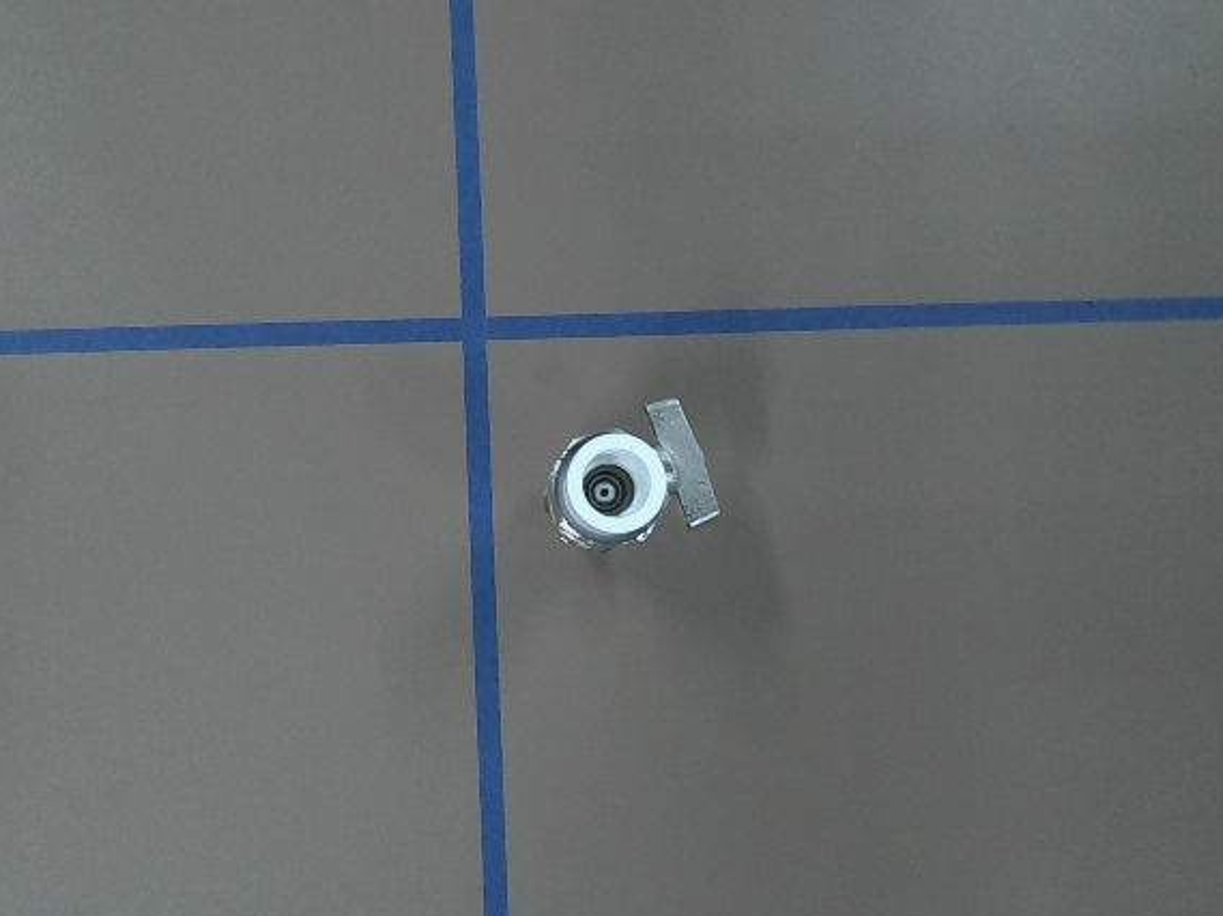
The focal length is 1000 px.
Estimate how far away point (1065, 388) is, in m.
0.433
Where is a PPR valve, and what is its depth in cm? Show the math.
Position in the image: (611, 489)
Endpoints: (610, 430), (642, 539)
Span in the image = sqrt((642 - 610)**2 + (539 - 430)**2) = 114 px
Actual span ~ 3.9 cm
Depth = focal length * actual span / span in the image = 1000 * 3.9 / 114 = 34.2 cm
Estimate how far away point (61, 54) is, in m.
0.415
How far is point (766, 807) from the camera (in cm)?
42.4
